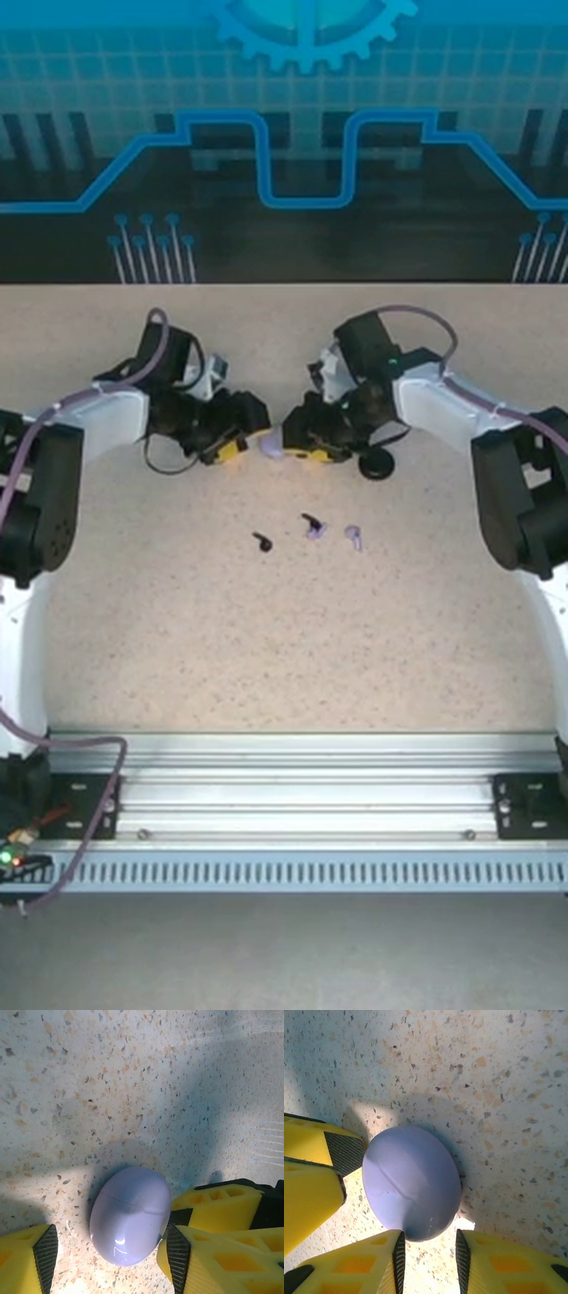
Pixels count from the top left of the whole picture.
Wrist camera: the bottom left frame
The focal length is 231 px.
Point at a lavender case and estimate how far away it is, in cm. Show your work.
Pixel: (129, 1214)
Edges: (105, 1260), (154, 1170)
Size in pixels = sqrt((154 - 105)^2 + (1260 - 1170)^2) = 102 px
Physical size ≈ 4.8 cm
Depth = focal length * physical size / size in pixels = 231 * 4.8 / 102 = 10.9 cm
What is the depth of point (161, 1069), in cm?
12.7
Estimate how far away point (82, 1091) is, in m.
0.093
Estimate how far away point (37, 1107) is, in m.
0.081
